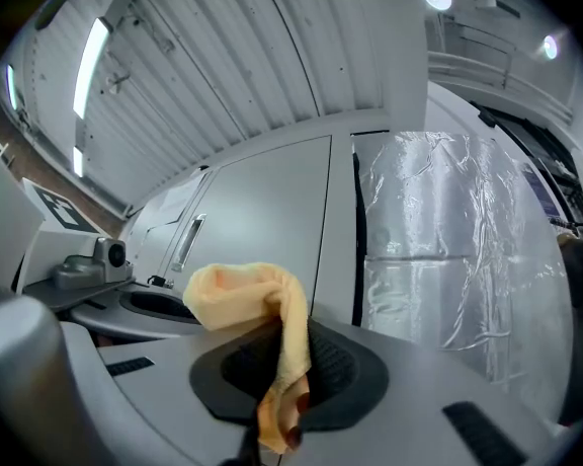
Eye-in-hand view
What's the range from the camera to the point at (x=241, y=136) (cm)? 135.7 cm
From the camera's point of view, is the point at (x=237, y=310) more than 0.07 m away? Yes
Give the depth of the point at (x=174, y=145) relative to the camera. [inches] 58.8 in
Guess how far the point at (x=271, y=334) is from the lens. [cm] 7.8 cm
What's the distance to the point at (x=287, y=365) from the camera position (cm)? 7.4 cm
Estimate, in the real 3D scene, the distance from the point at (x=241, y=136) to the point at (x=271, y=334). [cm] 170.7 cm
